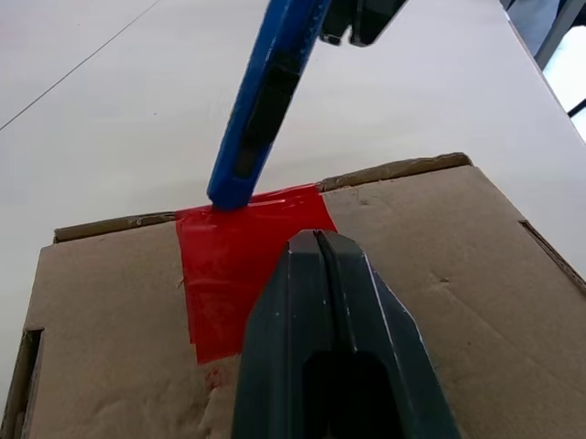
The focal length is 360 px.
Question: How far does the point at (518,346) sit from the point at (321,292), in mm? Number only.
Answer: 59

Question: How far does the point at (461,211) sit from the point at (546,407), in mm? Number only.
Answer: 59

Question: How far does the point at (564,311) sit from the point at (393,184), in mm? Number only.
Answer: 61

